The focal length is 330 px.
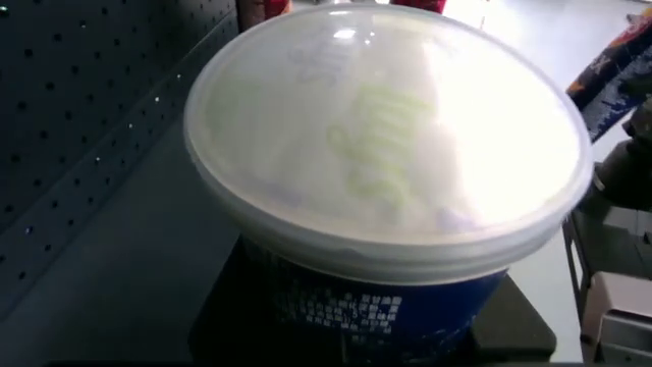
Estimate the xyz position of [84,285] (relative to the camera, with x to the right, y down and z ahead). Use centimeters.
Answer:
(-19.1, 7.6, 26.2)

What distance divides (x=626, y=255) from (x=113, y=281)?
57.5 centimetres

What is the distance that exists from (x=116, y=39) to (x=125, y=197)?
0.14 m

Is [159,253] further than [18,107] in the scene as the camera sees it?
Yes

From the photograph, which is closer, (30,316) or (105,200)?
(30,316)

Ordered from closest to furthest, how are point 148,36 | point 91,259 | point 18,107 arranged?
point 18,107 < point 91,259 < point 148,36

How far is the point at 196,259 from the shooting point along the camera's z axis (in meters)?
0.28

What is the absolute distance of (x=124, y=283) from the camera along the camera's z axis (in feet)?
0.87

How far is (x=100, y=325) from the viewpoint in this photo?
0.24 metres

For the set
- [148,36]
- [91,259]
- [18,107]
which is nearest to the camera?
[18,107]

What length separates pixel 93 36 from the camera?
0.27 meters

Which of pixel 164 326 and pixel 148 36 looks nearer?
pixel 164 326

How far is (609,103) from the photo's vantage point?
1.207 feet

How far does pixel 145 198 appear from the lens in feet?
1.07

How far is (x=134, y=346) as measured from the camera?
0.23 meters

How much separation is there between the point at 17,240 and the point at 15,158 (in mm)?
59

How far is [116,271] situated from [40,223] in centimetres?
6.6

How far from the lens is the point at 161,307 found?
10.01 inches

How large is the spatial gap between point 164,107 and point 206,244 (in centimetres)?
18.6

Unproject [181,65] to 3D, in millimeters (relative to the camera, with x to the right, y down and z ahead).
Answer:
(-172, -147, 397)

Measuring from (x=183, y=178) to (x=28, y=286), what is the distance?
0.15m

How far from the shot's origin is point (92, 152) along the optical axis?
29.6 centimetres

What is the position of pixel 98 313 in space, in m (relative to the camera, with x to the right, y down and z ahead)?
(-0.171, 0.093, 0.249)
